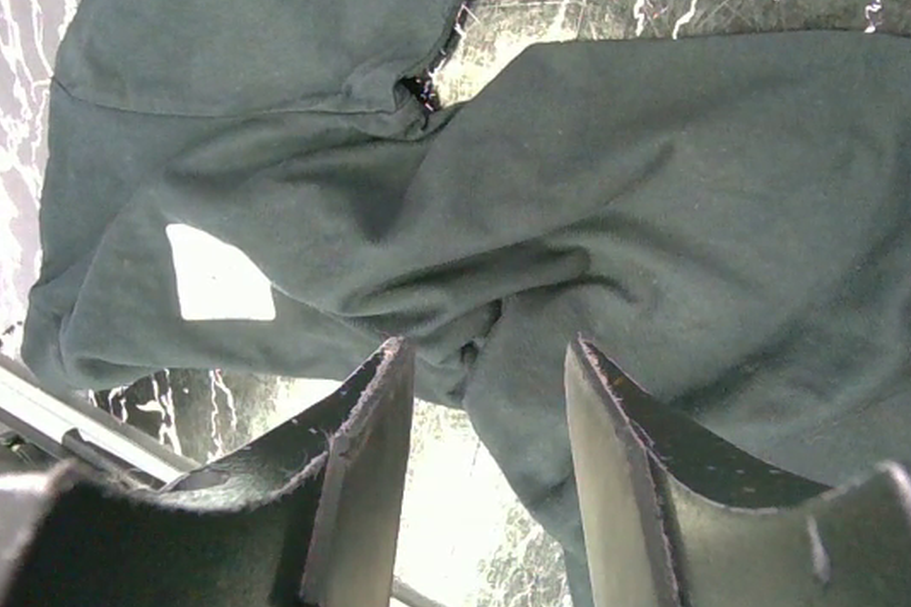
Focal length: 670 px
One statement says the white label located at (221, 284) is right of the image centre; another says it is left. Which should be rejected, the first or the second?
a) the second
b) the first

b

To retreat from the black cloth located at (783, 223), should a gripper at the image's centre head left or right in the picture?
a) right
b) left

b

Rotate the picture 90 degrees anticlockwise: which edge, bottom or top, is the black cloth located at (783, 223) now closer to?
a) bottom
b) top

b

